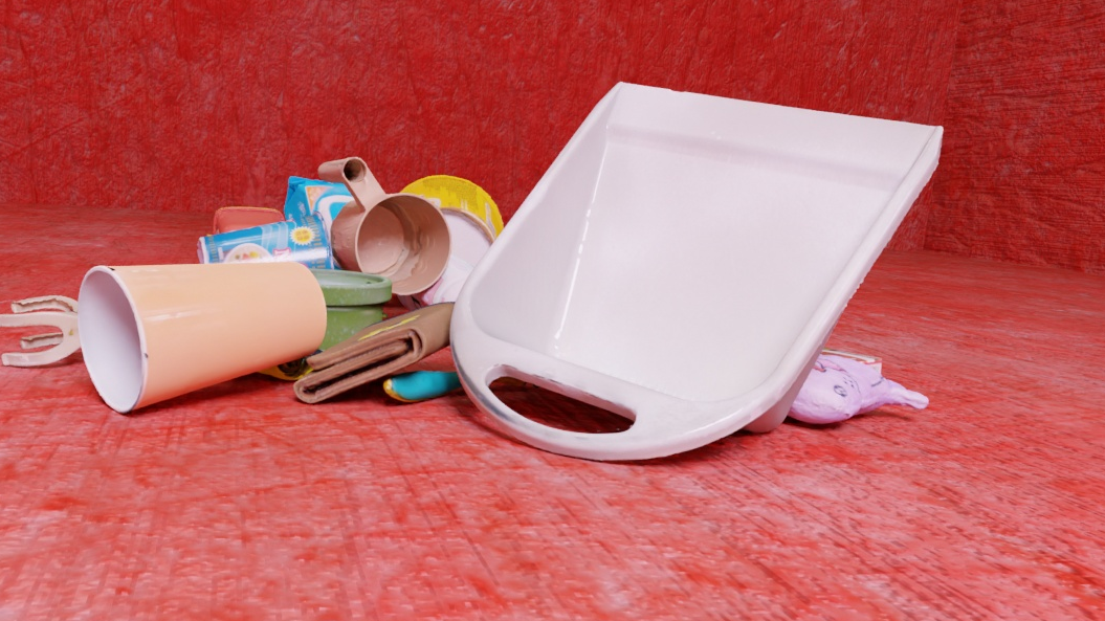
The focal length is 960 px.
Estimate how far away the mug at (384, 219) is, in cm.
82.7
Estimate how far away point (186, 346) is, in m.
0.51
